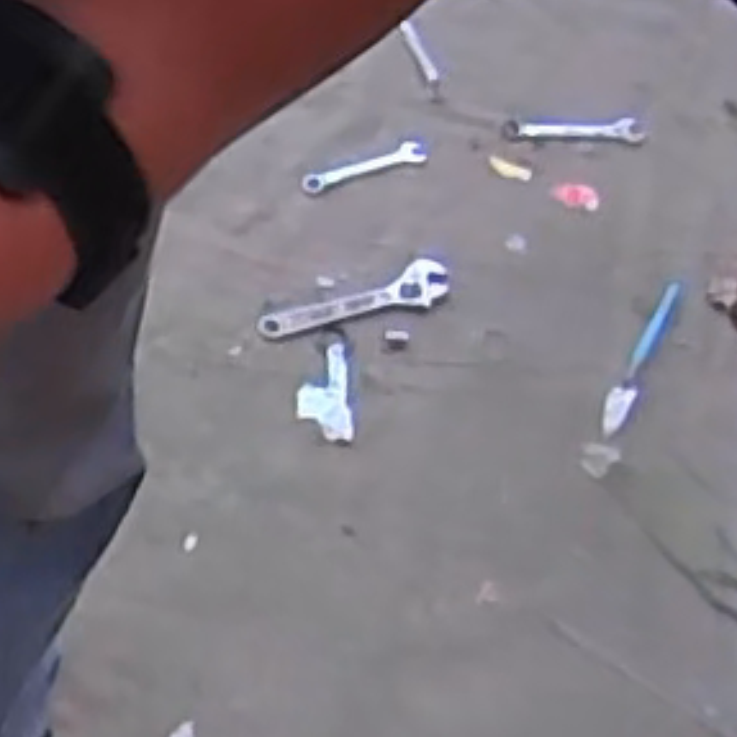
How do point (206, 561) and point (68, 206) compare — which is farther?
point (206, 561)

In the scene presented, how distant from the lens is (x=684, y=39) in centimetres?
166.1

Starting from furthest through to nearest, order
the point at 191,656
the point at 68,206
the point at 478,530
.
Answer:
the point at 478,530 → the point at 191,656 → the point at 68,206

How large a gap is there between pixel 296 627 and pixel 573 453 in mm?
323

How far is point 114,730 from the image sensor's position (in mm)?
1085

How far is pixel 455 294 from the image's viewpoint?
4.594ft

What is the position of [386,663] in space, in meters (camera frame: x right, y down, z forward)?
(0.012, 0.225, 1.164)

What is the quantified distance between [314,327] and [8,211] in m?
1.057

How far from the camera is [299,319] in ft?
4.494

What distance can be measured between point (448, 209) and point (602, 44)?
0.303 m

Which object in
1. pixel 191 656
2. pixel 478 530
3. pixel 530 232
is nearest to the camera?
pixel 191 656

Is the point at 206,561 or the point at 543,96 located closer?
the point at 206,561

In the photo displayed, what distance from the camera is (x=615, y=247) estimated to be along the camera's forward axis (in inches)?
59.62

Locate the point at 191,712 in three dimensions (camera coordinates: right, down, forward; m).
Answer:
(-0.130, 0.252, 1.104)

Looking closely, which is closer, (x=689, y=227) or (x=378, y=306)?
(x=378, y=306)

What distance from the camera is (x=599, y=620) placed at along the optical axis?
1226 mm

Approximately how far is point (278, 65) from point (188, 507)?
35.53 inches

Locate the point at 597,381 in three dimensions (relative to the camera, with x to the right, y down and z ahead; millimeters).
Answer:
(207, 11, 1409)

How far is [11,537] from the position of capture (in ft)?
2.737

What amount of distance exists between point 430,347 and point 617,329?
19.6 cm

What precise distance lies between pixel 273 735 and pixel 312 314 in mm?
418

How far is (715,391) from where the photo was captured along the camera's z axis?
142.7 cm

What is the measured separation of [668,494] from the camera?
133.1 cm
